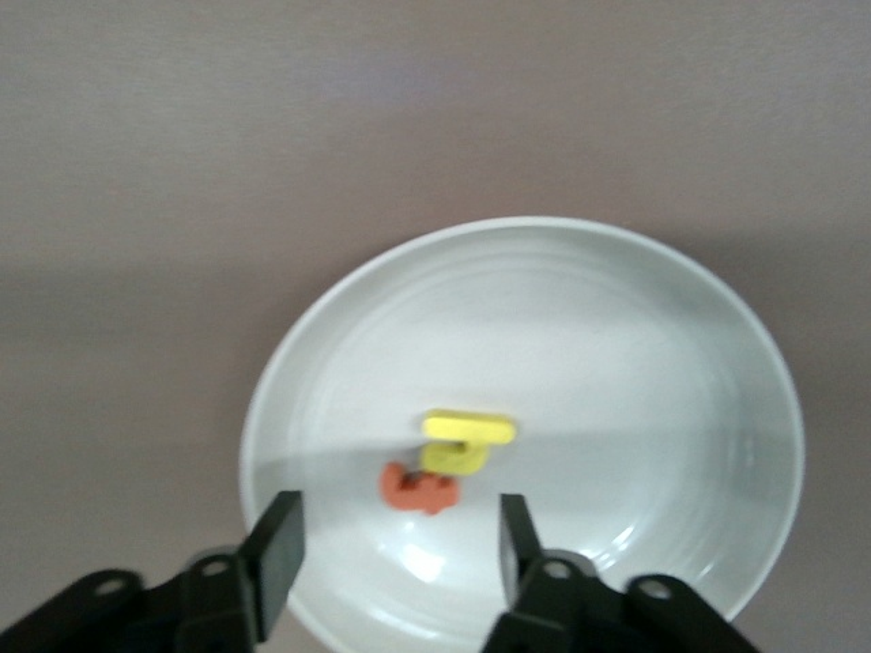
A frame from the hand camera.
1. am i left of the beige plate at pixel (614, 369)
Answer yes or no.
Yes.
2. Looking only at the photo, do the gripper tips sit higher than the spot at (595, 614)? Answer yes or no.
Yes.
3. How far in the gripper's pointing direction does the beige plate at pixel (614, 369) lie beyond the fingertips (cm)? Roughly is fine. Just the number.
3
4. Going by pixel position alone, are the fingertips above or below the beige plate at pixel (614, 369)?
Below.
